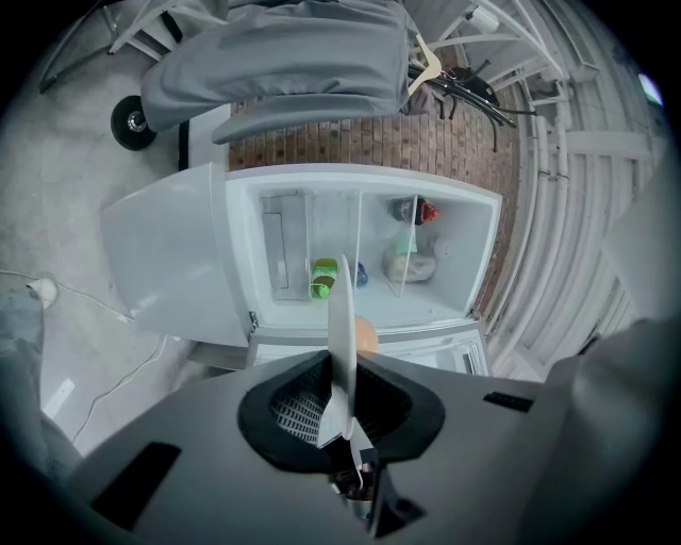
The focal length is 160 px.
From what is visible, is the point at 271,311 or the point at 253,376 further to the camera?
the point at 271,311

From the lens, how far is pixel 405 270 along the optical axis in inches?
23.96

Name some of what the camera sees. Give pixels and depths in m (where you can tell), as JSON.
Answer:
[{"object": "plate", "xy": [342, 319], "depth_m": 0.098}, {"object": "egg", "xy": [366, 336]}]

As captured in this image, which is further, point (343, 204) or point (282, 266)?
point (343, 204)

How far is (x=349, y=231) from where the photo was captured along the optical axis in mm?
817

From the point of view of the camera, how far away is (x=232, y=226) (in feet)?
1.18

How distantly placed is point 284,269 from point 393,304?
1.413ft

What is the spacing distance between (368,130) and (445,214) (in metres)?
0.62

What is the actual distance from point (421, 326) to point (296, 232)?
0.52m

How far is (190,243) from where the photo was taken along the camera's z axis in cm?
29.8

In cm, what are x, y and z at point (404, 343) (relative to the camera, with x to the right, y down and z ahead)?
(19.9, 21.1, 43.7)

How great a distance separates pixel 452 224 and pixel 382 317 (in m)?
0.48

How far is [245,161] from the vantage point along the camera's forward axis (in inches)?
27.86

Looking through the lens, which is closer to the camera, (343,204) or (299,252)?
(299,252)

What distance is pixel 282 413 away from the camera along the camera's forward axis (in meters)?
0.06

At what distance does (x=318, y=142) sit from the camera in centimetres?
71.4

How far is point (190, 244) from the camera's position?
11.77 inches

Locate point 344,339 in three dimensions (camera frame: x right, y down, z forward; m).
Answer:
(0.004, 0.041, 0.094)
